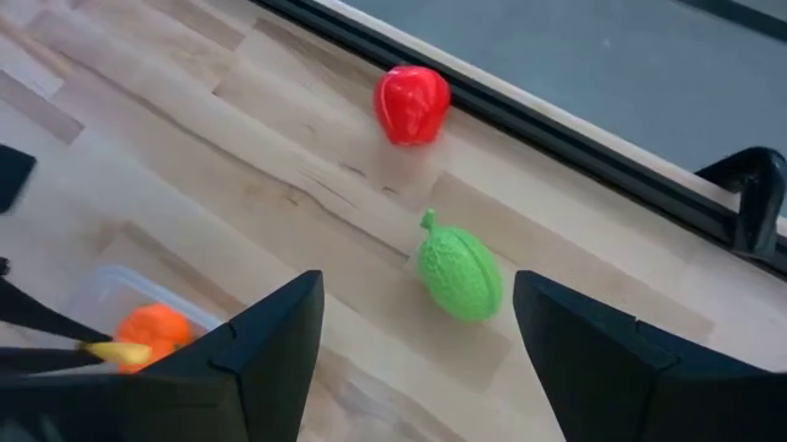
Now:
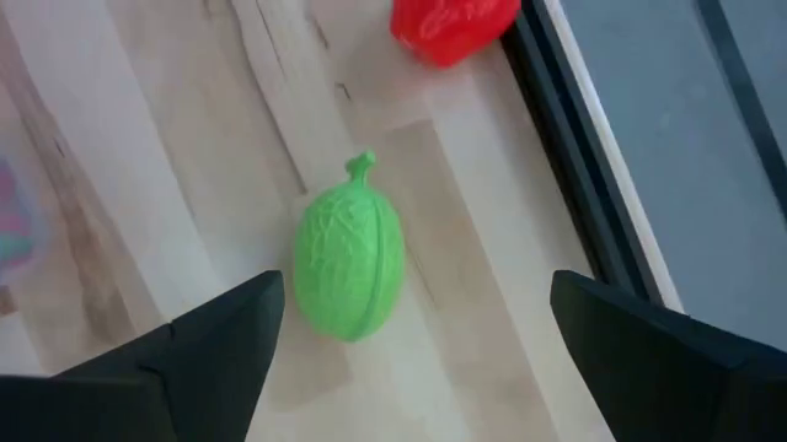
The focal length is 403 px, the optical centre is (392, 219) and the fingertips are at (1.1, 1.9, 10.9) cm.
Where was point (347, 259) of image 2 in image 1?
[458, 267]
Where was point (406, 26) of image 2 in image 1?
[399, 136]
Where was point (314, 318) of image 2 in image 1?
[462, 314]
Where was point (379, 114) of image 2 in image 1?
[416, 188]
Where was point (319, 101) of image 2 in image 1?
[380, 204]
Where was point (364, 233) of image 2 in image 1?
[457, 248]
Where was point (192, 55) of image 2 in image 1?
[300, 229]
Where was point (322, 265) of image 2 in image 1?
[449, 279]
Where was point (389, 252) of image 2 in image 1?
[476, 249]
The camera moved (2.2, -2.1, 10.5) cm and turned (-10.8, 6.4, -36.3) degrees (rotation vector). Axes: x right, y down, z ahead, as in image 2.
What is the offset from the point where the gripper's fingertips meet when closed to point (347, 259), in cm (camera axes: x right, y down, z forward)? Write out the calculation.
In image 1: (458, 267)
Lens distortion: small
Without the rotation = (458, 267) rotated by (10.8, -6.4, 36.3) degrees = (398, 211)
Shift in x = 398 - 347 = 51 px
Pixels from centre = 398 - 392 = 6 px
Depth = (focal length · move right - pixels from centre · move ahead) / shift = (403 · 2.2 - 6 · 10.5) / 51 = (886.6 - 63) / 51 = 823.6 / 51 = 16.1 cm
Right of the camera = (x - centre x) · depth / focal length = (347 - 392) · 16.1 / 403 = -1.8 cm
Down from the camera = (y - centre y) · depth / focal length = (259 - 219) · 16.1 / 403 = 1.6 cm
From the fingertips = (right, down, depth) - fingertips = (-1.8, 1.6, 16.1) - (1.1, 1.9, 10.9) = (-2.9, -0.3, 5.2) cm
If I closed now, would that point be between the fingertips? no
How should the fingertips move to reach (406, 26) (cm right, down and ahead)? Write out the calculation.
In image 1: (399, 136)
Lens distortion: small
Without the rotation = (399, 136) rotated by (10.8, -6.4, 36.3) degrees = (431, 66)
Shift in y = 66 - 26 = 40 px
Pixels from centre = 66 - 219 = -153 px
Depth = (focal length · move down - pixels from centre · move ahead) / shift = (403 · (-2.1) - (-153) · 10.5) / 40 = (-846.3 - (-1606.5)) / 40 = 760.2 / 40 = 19.0 cm
Right of the camera ≈ 0.7 cm
Down from the camera ≈ -9.3 cm
From the fingertips = (right, down, depth) - fingertips = (0.7, -9.3, 19.0) - (1.1, 1.9, 10.9) = (-0.4, -11.2, 8.1) cm
If I closed now, would that point be between the fingertips? no
